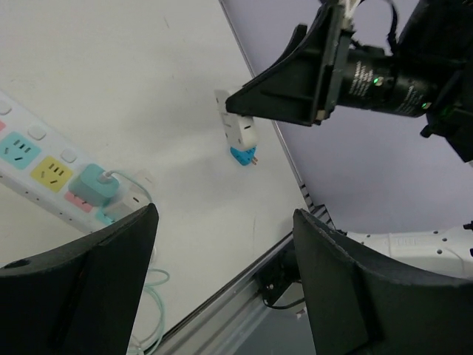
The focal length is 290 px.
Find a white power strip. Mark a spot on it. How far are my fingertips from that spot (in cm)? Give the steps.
Where the fingertips would meet: pixel (223, 213), depth: about 14.9 cm
White power strip: pixel (40, 162), depth: about 32.9 cm
Forward = object depth - fingertip depth = 32.9 - 14.9 = 18.0 cm
Right of the fingertips: about -21.8 cm
Down from the fingertips: about -3.7 cm
Total distance = sqrt(forward^2 + right^2 + down^2) = sqrt(18.0^2 + (-21.8)^2 + (-3.7)^2) = 28.5 cm
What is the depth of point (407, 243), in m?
0.39
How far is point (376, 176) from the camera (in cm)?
73.8
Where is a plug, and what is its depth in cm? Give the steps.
Location: (87, 186)
Opposite edges: (79, 175), (111, 198)
Span in the image = sqrt((111 - 79)^2 + (198 - 175)^2) = 39 px
True span: about 4.3 cm
Distance = focal length * true span / span in the image = 290 * 4.3 / 39 = 32.0 cm
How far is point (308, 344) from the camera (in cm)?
61.3
